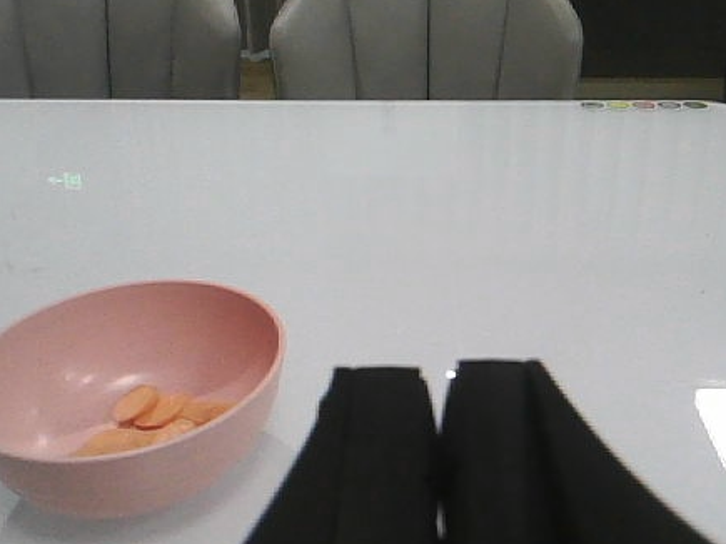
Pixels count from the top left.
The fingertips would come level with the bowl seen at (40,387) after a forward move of 23.0 cm.
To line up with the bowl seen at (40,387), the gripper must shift left.
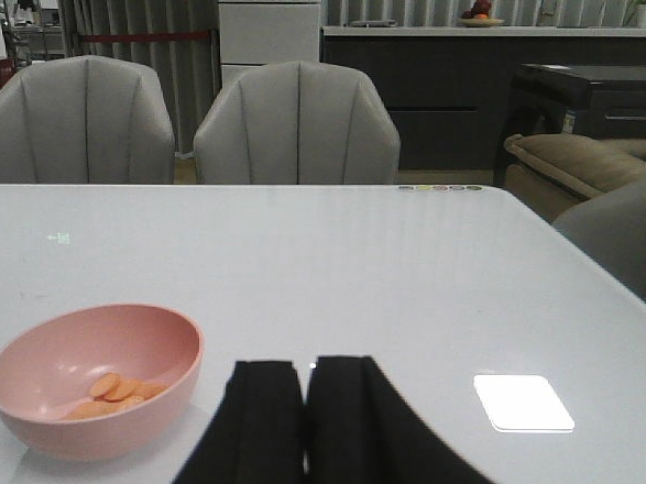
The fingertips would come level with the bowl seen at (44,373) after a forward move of 23.1 cm.
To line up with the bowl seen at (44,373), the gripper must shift left.
